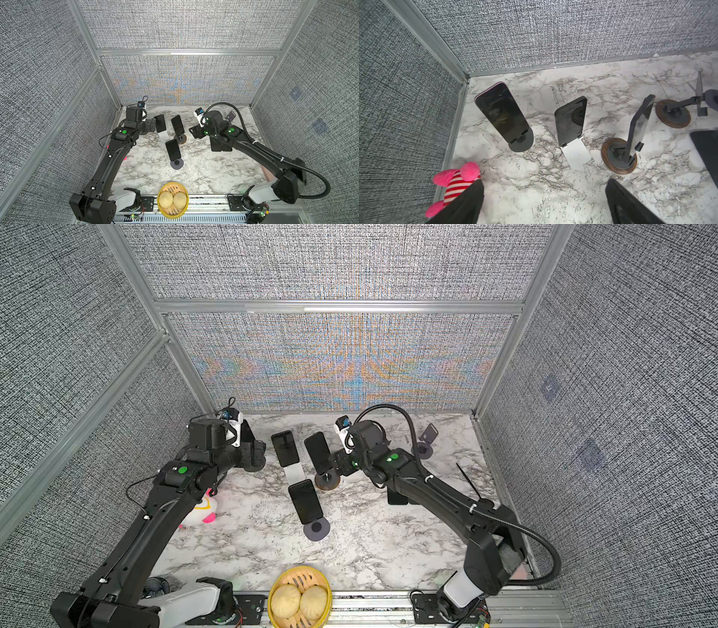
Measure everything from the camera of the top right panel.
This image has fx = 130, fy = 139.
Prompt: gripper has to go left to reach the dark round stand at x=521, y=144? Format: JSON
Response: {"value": true}

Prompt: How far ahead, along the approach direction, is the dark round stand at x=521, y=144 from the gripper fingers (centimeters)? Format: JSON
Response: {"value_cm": 25.0}

